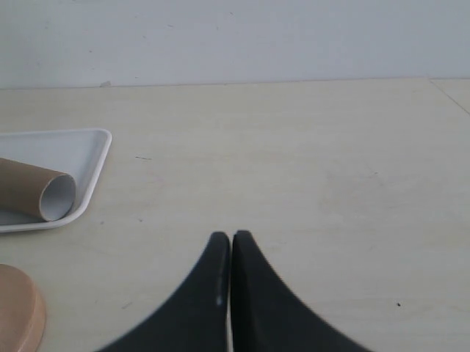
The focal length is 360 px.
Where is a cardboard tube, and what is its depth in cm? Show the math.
Position in the image: (34, 191)
Edge pixels: (29, 214), (40, 167)
Size in pixels = √((40 - 29)² + (214 - 167)²) = 48 px
Physical size ≈ 4.9 cm
Depth = focal length × physical size / size in pixels = 360 × 4.9 / 48 = 36.8 cm
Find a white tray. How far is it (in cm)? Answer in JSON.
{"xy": [74, 152], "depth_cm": 48.7}
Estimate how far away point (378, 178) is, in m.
0.428
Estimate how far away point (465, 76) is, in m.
0.667
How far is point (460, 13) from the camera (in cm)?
60.0
